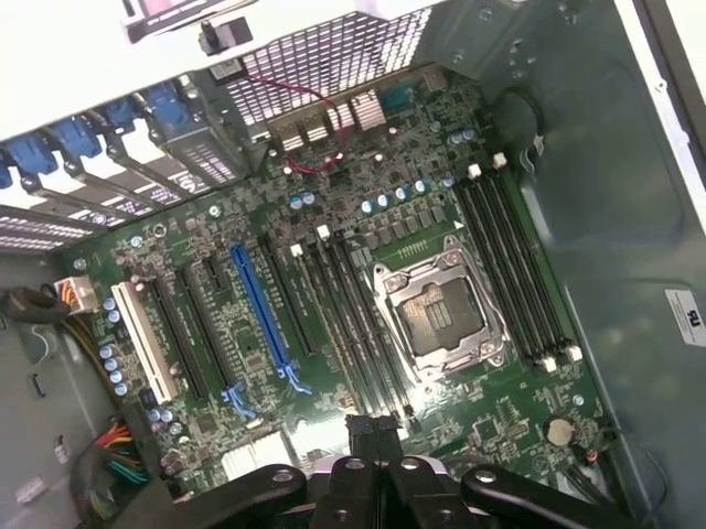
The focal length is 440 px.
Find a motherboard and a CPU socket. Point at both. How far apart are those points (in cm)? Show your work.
Motherboard: pixel (378, 283), depth ≈ 31.6 cm
CPU socket: pixel (442, 316), depth ≈ 31.8 cm
Offset in the image plane ≈ 5.3 cm
Depth offset = 31.8 - 31.6 = 0.2 cm
Total distance = √(offset in the image plane² + depth offset²) = √(5.3² + 0.2²) = 5.3 cm
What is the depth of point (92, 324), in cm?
30.4
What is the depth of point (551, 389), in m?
0.324
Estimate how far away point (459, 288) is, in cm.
31.8
